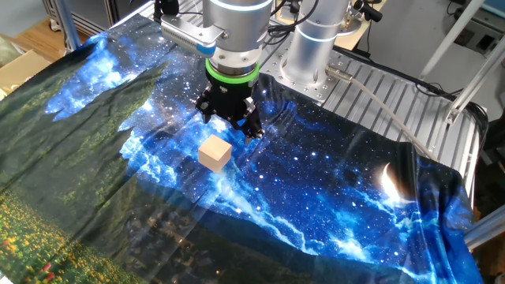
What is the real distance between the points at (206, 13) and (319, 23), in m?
0.555
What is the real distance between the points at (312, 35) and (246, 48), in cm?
54.5
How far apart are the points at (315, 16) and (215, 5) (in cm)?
55.6
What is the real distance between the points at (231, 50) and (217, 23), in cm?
4.5
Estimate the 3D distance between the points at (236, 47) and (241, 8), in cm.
5.9
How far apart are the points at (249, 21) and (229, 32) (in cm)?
3.2
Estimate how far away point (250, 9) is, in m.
0.479
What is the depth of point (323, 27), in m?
0.981
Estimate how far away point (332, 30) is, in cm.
99.6
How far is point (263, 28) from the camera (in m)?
0.513
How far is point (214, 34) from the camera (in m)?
0.509
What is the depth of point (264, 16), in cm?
49.5
